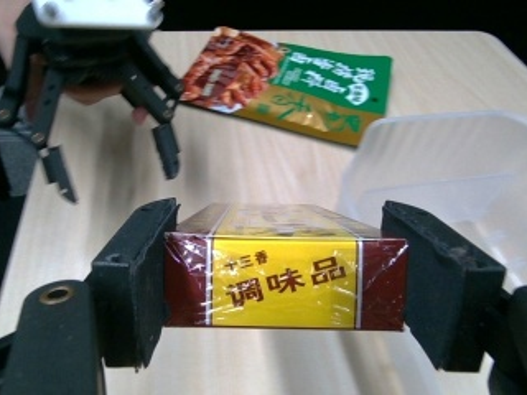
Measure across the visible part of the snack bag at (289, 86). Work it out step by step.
Physical size ≈ 22.8 cm
Edges: (190, 68), (386, 104)
Size in the image = √((386 - 190)² + (104 - 68)²) = 199 px
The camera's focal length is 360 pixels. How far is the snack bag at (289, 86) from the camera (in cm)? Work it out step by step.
Depth = focal length · physical size / size in the image = 360 · 22.8 / 199 = 41.2 cm
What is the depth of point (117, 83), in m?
0.26
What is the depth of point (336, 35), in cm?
50.4
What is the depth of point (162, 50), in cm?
44.9
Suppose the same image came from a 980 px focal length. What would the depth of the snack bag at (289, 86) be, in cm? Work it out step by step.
Depth = focal length · physical size / size in the image = 980 · 22.8 / 199 = 112.3 cm
